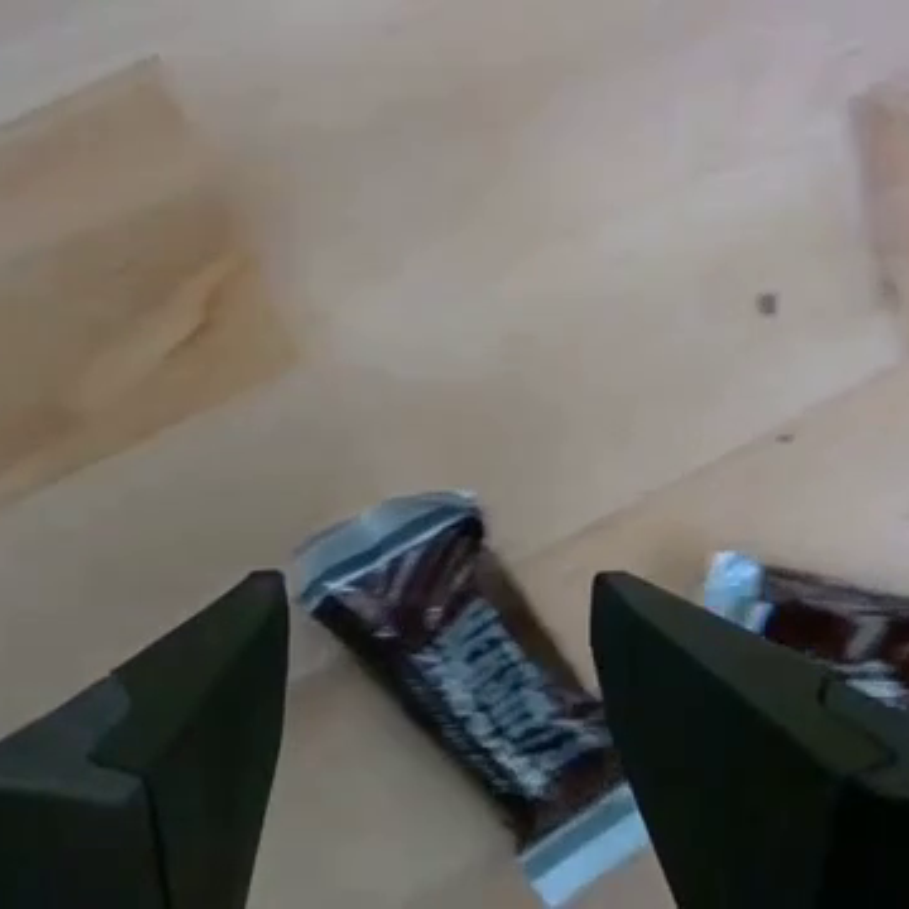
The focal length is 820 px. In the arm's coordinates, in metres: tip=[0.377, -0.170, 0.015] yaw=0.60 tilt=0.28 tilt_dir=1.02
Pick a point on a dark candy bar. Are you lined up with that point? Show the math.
Dark candy bar: pixel (475, 685)
Spot straight below the gripper: (421, 578)
Gap right in the image ≈ 0.008 m
Gap up in the image ≈ -0.018 m
Image right, in the arm's axes = (cos(yaw), sin(yaw)) = (cos(0.60), sin(0.60)) = (0.825, 0.565)
Image up, in the arm's axes = (-sin(yaw), cos(yaw)) = (-0.565, 0.825)
Move = gap right × image right + gap up × image up = 0.008 × (0.825, 0.565) + (-0.018) × (-0.565, 0.825) = (0.017, -0.010) m
Target = tip + move = (0.377, -0.170) + (0.017, -0.010) = (0.394, -0.180) m
Distance to move = √(0.017² + (-0.010)²) = 0.01972 m
Lined up (within 0.02 m)? 0.01972 < 0.02, so yes
